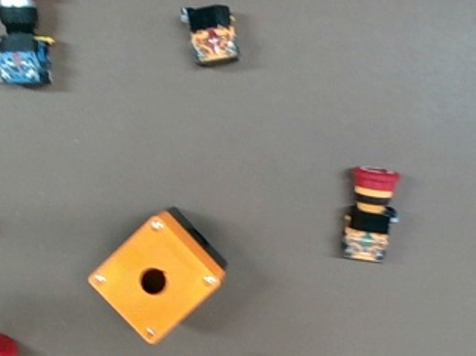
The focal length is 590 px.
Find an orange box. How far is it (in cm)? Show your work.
Pixel: (160, 276)
Edge pixels: (128, 240), (192, 309)
Size in pixels = √((192 − 128)² + (309 − 240)²) = 94 px
True size ≈ 7.2 cm
Distance from the camera = focal length × true size ÷ size in pixels = 590 × 7.2 ÷ 94 = 45.2 cm
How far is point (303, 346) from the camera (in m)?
0.526
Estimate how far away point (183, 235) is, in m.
0.463
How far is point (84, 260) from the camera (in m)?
0.523
